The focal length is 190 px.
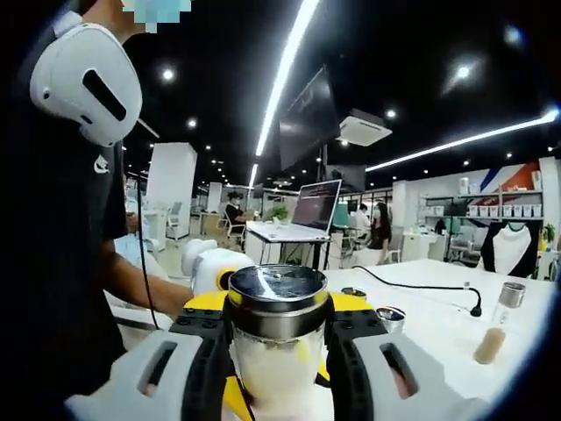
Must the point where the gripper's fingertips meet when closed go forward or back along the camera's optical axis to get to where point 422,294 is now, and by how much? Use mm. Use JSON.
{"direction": "forward", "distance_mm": 207}

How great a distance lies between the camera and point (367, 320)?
6.8cm

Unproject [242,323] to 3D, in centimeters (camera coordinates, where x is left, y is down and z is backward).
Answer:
(2.0, 6.1, -8.5)

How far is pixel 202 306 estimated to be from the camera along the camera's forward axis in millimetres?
81

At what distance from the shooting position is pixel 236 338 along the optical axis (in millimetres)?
92

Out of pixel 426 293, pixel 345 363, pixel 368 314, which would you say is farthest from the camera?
pixel 426 293

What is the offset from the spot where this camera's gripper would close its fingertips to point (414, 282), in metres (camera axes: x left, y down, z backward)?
(-0.405, 0.168, -0.300)

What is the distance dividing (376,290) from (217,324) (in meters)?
0.480

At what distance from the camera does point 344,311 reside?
78 millimetres

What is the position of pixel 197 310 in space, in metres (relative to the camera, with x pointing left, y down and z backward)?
(0.041, 0.050, -0.077)

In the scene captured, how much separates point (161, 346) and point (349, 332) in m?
0.075

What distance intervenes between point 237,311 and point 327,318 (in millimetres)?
50

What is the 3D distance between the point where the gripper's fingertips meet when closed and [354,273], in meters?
0.573

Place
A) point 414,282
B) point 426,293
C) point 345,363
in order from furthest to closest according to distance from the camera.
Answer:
point 414,282
point 426,293
point 345,363

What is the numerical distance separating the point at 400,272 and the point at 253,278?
68.2 cm

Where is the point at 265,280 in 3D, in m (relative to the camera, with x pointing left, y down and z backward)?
(0.008, 0.039, -0.099)

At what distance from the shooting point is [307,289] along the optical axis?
9.0 centimetres

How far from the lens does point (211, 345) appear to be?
55 mm

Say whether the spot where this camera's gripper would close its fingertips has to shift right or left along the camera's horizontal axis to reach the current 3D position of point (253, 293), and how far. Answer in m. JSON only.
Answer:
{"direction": "left", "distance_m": 0.024}

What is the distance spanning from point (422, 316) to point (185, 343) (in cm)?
39.9

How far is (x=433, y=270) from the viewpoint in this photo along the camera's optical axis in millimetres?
506

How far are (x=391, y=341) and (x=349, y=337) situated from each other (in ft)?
0.060

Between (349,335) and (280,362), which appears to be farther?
(280,362)

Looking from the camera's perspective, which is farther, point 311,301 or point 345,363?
point 311,301

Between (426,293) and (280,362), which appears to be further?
(426,293)

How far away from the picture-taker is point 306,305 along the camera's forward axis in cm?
8.4

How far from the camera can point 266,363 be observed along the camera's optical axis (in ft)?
0.263
